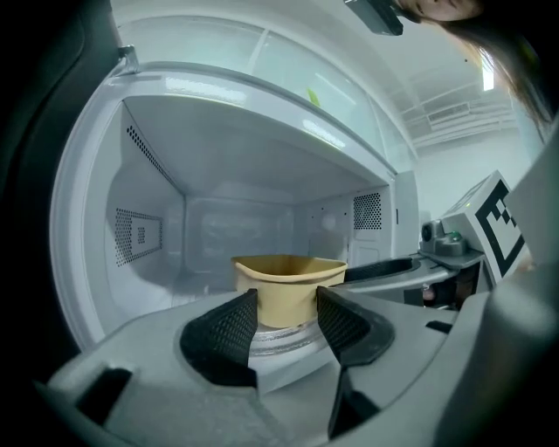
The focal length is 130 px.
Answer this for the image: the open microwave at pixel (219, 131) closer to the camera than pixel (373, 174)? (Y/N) Y.
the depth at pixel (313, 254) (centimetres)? It's about 29.4 cm away.
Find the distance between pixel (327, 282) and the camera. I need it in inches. Maybe 4.0 in.
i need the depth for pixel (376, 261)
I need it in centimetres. Around 17.2 cm.
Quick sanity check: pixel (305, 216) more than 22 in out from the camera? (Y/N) N.
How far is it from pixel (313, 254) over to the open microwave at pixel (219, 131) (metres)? 0.280 m
